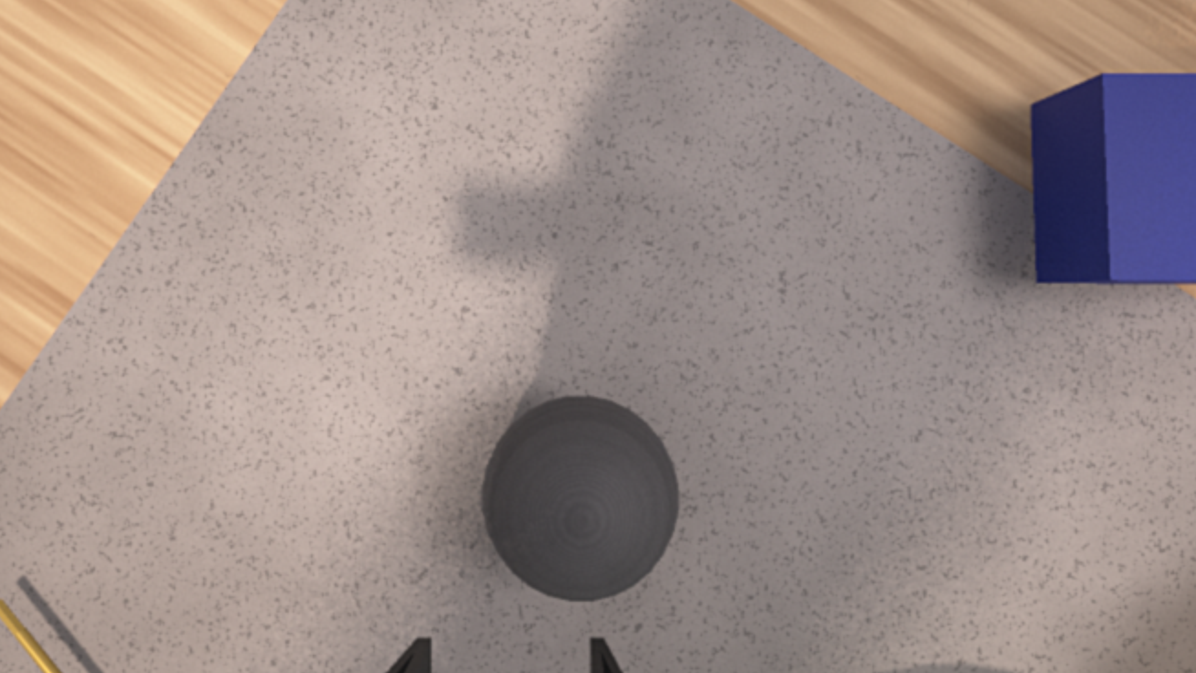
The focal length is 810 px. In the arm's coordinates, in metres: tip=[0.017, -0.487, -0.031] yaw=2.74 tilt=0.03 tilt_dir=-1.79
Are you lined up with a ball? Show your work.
Ball: pixel (580, 498)
Where the gripper would land: (523, 580)
Error right in the picture ≈ 0.013 m
Error up in the picture ≈ 0.022 m
Picture right, in the arm's axes = (cos(yaw), sin(yaw)) = (cos(2.74), sin(2.74)) = (-0.920, 0.391)
Picture up, in the arm's axes = (-sin(yaw), cos(yaw)) = (-0.391, -0.920)
Move = error right × picture right + error up × picture up = 0.013 × (-0.920, 0.391) + 0.022 × (-0.391, -0.920) = (-0.021, -0.015) m
New position = tip + move = (0.017, -0.487) + (-0.021, -0.015) = (-0.004, -0.502) m
Distance to move = √((-0.021)² + (-0.015)²) = 0.026 m
Lined up (within 0.02 m)? 0.026 ≥ 0.02, so no
